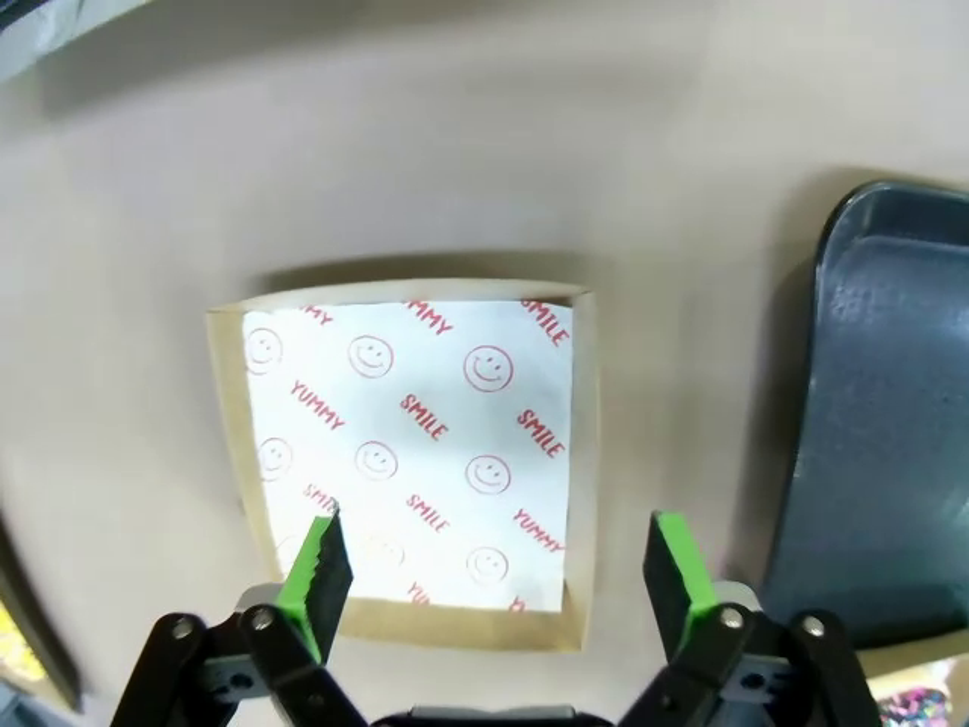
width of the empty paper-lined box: 5.4 inches
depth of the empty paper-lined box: 8.3 inches
